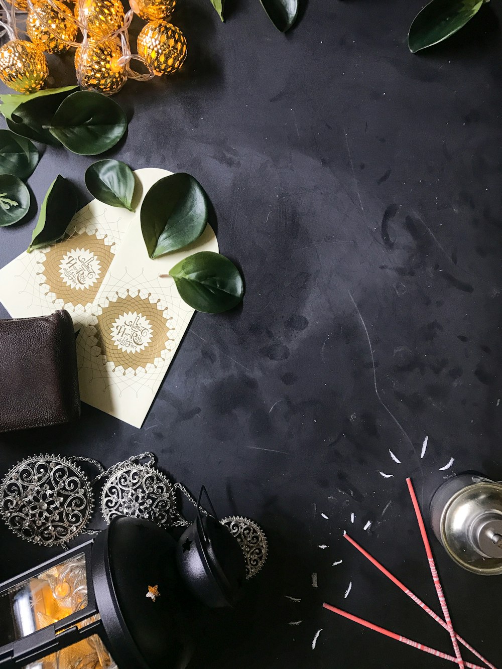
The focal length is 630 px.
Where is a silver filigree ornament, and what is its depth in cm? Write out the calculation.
Pixel: (140, 495)
Edges: (105, 483), (185, 521)
Span in pixels = √((185 − 105)² + (521 − 483)²) = 89 px
True span ≈ 6.1 cm
Depth = focal length × true span ÷ span in pixels = 630 × 6.1 ÷ 89 = 43.2 cm
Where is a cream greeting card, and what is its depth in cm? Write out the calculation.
Pixel: (133, 325)
Edges: (111, 413), (169, 172)
Span in pixels = √((169 − 111)² + (413 − 172)²) = 248 px
True span ≈ 17.2 cm
Depth = focal length × true span ÷ span in pixels = 630 × 17.2 ÷ 248 = 43.7 cm
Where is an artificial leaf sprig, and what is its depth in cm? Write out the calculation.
Pixel: (173, 214)
Edges: (152, 257), (191, 175)
Span in pixels = √((191 − 152)² + (257 − 175)²) = 91 px
True span ≈ 6.2 cm
Depth = focal length × true span ÷ span in pixels = 630 × 6.2 ÷ 91 = 42.9 cm
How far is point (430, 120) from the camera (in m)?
0.435
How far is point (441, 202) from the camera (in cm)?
43.5
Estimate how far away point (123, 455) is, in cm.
44.0
